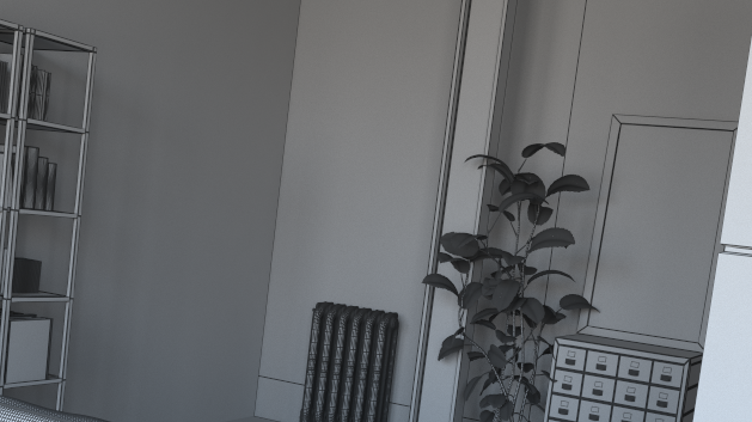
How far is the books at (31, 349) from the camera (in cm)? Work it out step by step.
Opposite edges: (30, 316), (26, 381)
True size ~ 32.2 cm
Size in the image = sqrt((30 - 26)**2 + (381 - 316)**2) = 65 px
Focal length ~ 1060 px
Depth = focal length * true size / size in the image = 1060 * 32.2 / 65 = 525.1 cm
